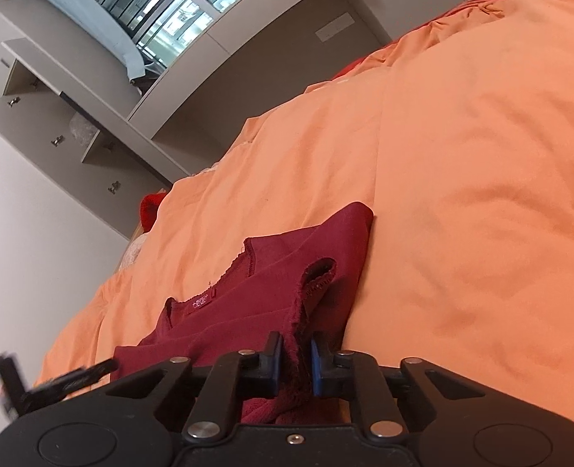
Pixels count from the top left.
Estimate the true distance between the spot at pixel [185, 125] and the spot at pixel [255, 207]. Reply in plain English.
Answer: About 1854 millimetres.
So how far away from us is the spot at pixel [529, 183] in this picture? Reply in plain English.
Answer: Approximately 130 millimetres.
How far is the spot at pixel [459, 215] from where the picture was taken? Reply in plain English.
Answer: About 158 millimetres from the camera.
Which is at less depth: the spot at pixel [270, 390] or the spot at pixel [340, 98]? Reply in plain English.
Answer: The spot at pixel [270, 390] sits closer.
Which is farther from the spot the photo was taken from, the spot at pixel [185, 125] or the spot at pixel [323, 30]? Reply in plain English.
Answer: Looks like the spot at pixel [185, 125].
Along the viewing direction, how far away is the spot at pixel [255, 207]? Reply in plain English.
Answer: That's 381 millimetres.
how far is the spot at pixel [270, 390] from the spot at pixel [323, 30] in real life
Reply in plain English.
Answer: Looks like 2053 millimetres.
